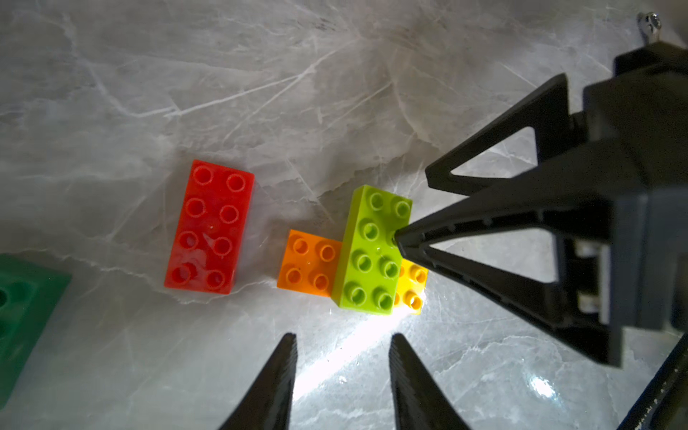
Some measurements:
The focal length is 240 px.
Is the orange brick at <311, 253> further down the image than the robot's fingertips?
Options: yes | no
no
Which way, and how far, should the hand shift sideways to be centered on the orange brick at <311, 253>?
Left: 1.8 cm
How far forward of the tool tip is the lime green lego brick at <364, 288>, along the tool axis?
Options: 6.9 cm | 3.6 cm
3.6 cm
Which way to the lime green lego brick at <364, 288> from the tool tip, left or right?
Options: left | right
right
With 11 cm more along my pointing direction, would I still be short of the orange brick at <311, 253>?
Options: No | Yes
No
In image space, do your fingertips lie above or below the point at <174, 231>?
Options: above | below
below
